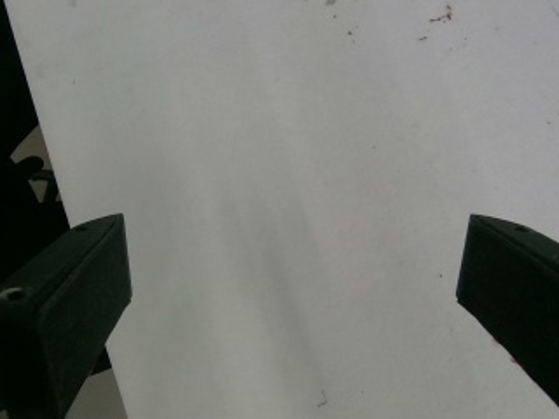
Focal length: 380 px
From this vantage point, how far off is the spot at (262, 68) in centimetres? Digits only.
=> 21.8
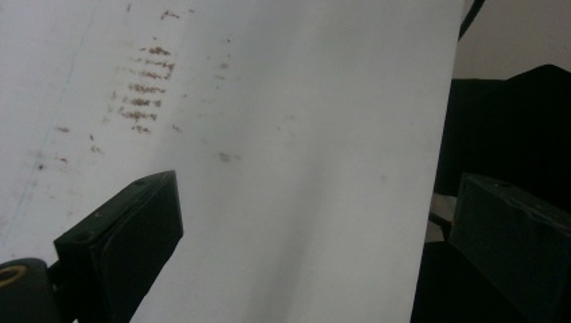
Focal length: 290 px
From this vantage point, how far off is the spot at (507, 70) in centimetres? Digits only.
=> 95.5
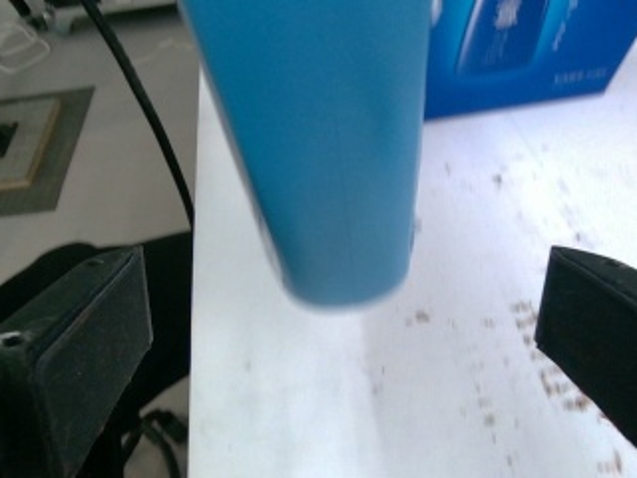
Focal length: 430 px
From this vantage point, how far off is the spot at (440, 130) in centimetres? Digits only.
=> 40.5
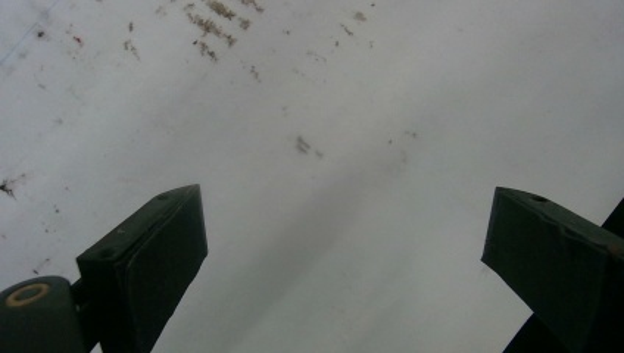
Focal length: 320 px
From this vantage point, how far off is the spot at (78, 244) in centimetres? Digits only.
=> 15.7
